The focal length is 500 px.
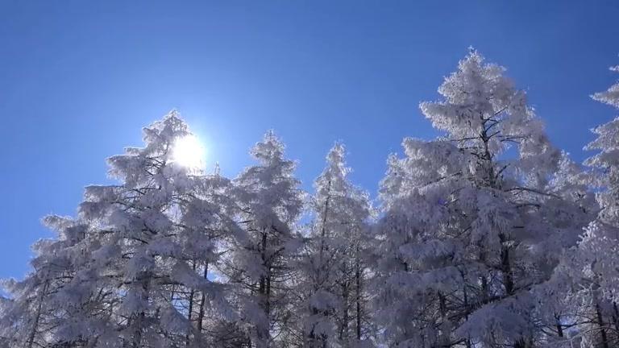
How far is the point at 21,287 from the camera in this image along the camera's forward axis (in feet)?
56.1

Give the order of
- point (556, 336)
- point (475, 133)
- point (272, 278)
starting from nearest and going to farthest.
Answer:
point (556, 336)
point (475, 133)
point (272, 278)

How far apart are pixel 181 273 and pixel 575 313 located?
10.3 metres

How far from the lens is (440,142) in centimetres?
1467

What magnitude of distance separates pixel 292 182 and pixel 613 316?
11751 mm

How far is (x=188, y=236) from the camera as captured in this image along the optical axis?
625 inches

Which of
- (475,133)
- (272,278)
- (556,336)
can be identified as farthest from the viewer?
(272,278)

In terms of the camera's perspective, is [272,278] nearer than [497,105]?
No

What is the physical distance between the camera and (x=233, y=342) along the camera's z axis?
675 inches

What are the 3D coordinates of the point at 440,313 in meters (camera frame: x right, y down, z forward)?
(3.90, 4.16, 14.98)

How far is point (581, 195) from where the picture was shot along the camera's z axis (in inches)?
747

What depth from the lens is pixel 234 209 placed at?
1895 centimetres

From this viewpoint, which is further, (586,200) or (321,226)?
(321,226)

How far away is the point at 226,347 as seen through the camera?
679 inches

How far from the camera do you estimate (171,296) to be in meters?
16.3

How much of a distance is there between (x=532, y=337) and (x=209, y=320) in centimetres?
1204

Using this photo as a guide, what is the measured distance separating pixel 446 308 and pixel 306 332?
521 centimetres

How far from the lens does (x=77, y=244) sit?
1614 centimetres

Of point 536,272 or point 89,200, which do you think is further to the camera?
point 89,200

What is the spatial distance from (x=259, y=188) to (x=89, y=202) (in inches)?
248

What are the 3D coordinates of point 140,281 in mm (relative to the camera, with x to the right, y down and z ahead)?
(-5059, 3224, 15070)

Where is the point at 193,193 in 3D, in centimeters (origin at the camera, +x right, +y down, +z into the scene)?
(-397, 67, 1714)

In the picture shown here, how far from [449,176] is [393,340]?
16.4ft
